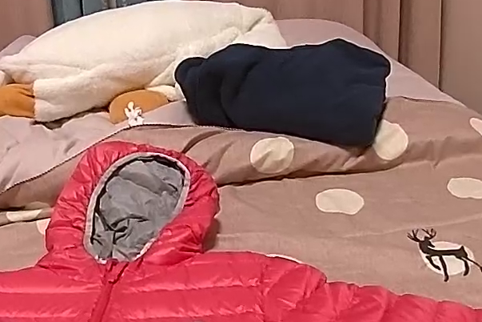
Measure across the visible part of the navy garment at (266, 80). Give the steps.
True size ≈ 31.2 cm
Opposite edges: (177, 66), (384, 99)
Apparent size = sqrt((384 - 177)^2 + (99 - 66)^2) = 210 px
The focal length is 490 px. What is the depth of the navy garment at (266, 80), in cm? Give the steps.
Distance from the camera = focal length * true size / apparent size = 490 * 31.2 / 210 = 72.8 cm
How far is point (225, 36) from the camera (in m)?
0.887
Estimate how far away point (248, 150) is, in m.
0.693
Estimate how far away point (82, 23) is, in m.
0.841
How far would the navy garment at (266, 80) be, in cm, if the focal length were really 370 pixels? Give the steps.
Distance from the camera = focal length * true size / apparent size = 370 * 31.2 / 210 = 55.0 cm
